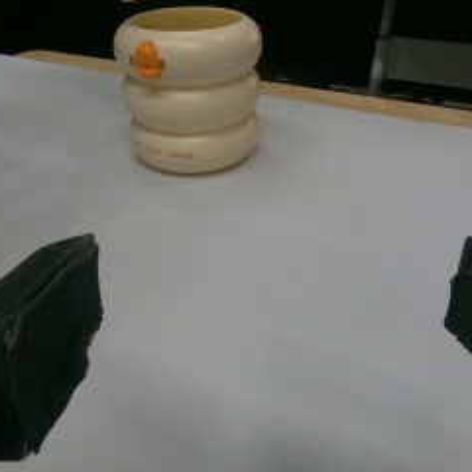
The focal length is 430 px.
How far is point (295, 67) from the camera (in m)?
1.787
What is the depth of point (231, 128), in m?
0.304
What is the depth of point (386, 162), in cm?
32.9
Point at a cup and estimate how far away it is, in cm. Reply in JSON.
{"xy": [187, 48], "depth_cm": 26.2}
